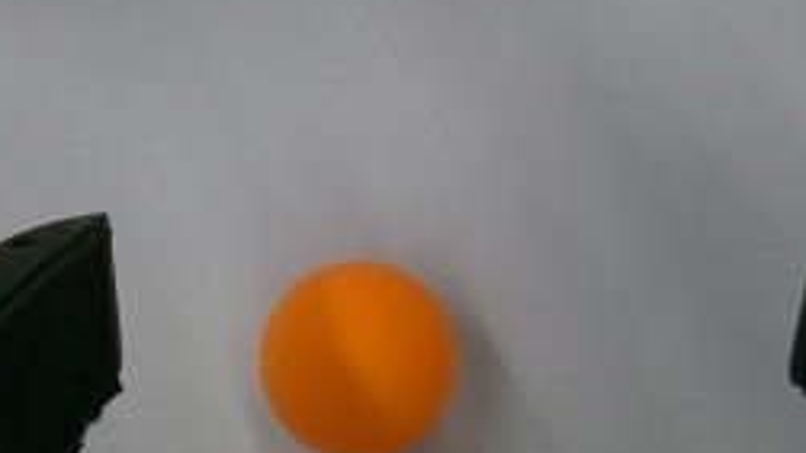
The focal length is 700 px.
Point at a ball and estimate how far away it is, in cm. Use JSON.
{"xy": [358, 361], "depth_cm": 12.7}
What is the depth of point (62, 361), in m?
0.064
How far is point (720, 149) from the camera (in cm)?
18.4
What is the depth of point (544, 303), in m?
0.167
